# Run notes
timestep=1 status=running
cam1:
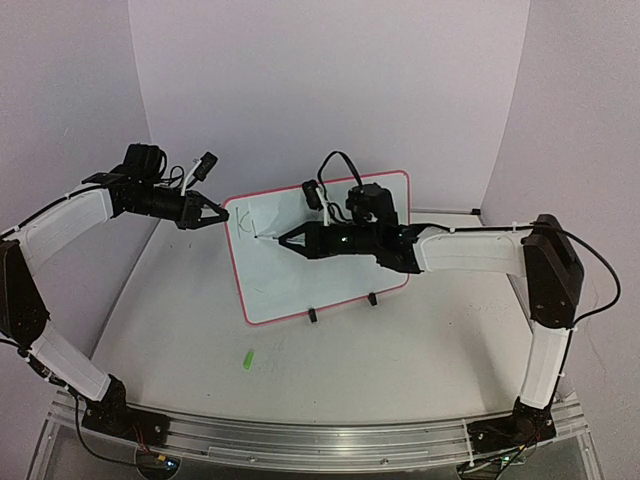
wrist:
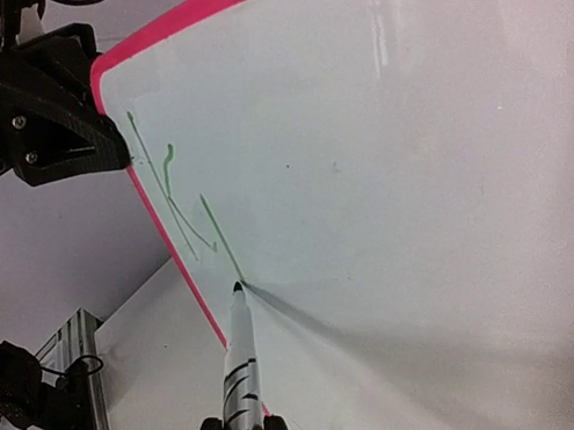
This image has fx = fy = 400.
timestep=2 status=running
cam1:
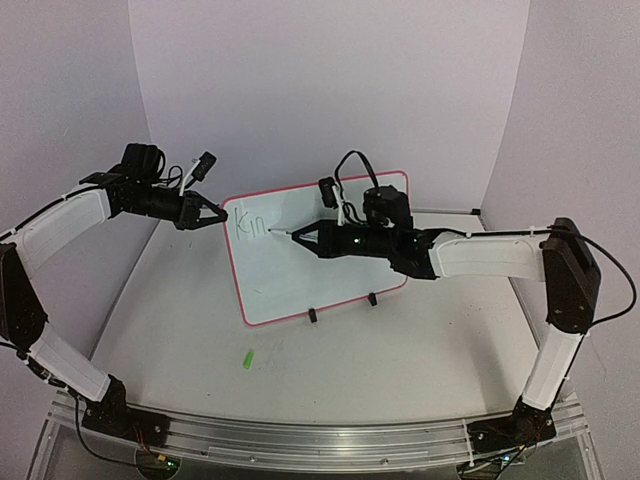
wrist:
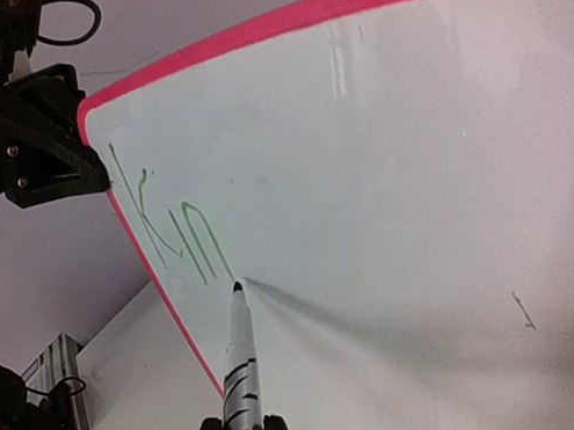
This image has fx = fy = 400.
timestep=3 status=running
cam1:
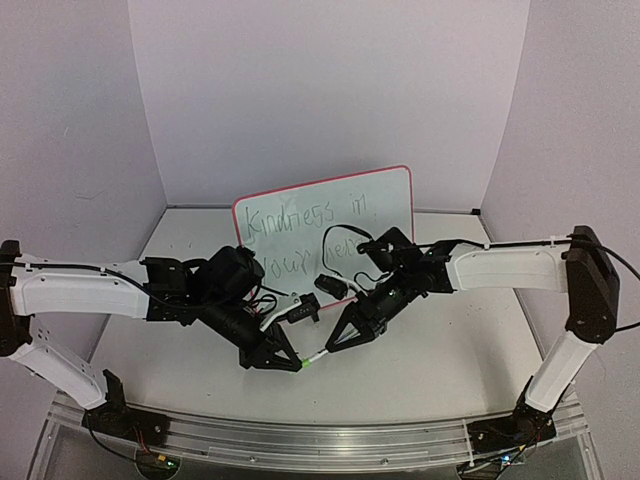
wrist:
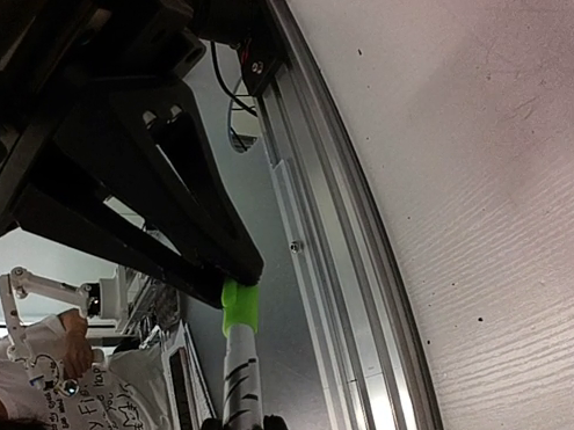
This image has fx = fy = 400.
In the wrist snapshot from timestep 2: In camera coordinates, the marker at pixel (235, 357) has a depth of 10 centimetres.
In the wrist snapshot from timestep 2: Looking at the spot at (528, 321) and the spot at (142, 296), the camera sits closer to the spot at (528, 321).
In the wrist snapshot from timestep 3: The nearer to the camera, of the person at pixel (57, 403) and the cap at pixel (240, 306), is the cap.
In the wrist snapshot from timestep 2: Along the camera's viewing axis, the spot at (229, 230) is 14 centimetres out.
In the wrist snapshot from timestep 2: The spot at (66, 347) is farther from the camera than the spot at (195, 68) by 47 centimetres.
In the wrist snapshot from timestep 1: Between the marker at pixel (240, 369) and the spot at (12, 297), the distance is 61 centimetres.
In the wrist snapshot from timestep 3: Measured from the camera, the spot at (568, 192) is 17 centimetres away.
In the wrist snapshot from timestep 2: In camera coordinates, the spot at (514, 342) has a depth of 8 centimetres.
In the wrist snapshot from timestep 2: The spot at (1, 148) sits 18 centimetres from the camera.
